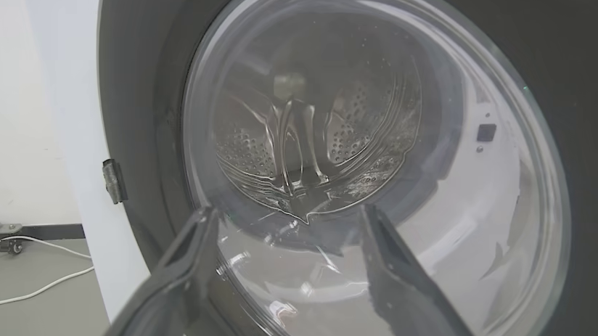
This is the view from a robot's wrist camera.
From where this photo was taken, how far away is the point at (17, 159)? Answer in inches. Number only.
38.2

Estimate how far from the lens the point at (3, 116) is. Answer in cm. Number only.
92.5

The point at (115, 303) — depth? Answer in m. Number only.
0.481

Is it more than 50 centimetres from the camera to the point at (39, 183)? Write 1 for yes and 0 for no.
1

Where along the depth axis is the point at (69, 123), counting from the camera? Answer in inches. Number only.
15.2

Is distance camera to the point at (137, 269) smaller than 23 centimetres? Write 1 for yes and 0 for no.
0

